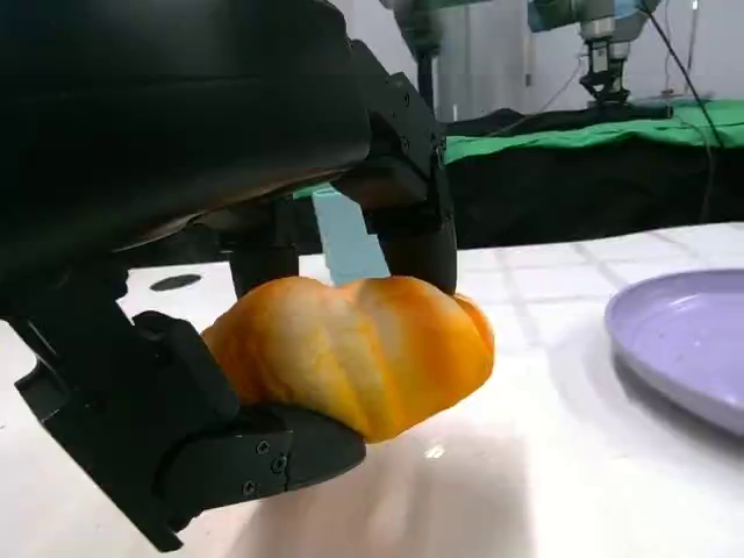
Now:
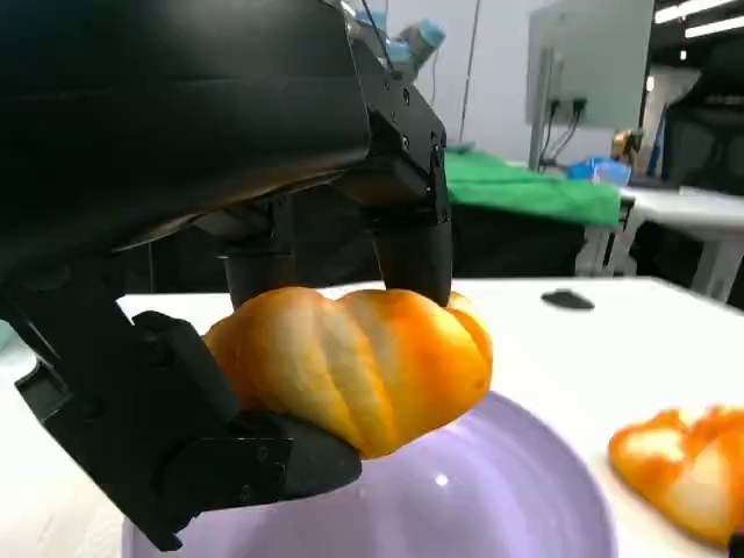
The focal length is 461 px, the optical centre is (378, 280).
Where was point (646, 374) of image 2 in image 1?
out of view
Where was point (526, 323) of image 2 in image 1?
out of view
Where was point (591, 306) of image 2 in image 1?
out of view
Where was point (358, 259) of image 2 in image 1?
[618, 221]
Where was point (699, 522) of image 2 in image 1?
out of view
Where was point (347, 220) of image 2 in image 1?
[605, 182]
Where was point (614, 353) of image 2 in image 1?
out of view
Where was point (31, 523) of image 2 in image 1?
[520, 374]
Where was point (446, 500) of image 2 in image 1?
out of view
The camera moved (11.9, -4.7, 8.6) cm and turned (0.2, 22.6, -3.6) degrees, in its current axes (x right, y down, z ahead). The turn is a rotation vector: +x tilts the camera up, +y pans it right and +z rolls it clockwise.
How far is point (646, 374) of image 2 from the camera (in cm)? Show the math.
In image 1: out of view, so can't triangulate
Estimated depth: about 37.3 cm
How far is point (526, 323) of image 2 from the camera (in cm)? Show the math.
In image 1: out of view, so can't triangulate
Estimated depth: about 46.0 cm
